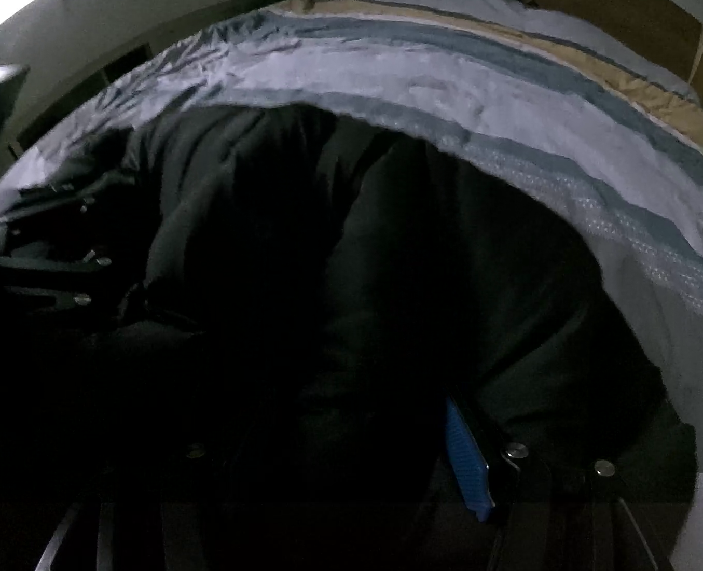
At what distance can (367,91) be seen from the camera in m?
0.364

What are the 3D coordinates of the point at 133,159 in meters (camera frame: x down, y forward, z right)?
(-0.093, 0.179, -0.157)

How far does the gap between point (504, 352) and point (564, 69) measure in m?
0.848

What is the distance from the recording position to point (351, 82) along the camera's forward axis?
38.5 cm

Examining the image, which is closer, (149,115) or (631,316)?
(631,316)

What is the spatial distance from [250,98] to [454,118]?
0.276 m

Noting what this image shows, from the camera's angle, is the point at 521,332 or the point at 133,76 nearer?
the point at 521,332

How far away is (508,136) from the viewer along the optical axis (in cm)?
30.3

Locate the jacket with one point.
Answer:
[349,242]

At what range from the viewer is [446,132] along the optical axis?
30.5cm

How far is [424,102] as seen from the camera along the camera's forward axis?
345 millimetres

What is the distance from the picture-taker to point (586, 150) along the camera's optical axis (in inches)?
11.53

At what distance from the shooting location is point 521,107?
352 millimetres

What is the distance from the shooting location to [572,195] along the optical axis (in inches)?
9.49

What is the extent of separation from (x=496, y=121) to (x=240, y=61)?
51.9 centimetres

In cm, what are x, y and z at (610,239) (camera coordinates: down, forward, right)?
(-4.4, 20.9, 22.5)

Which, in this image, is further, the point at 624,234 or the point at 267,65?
the point at 267,65

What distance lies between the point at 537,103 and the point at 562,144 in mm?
130
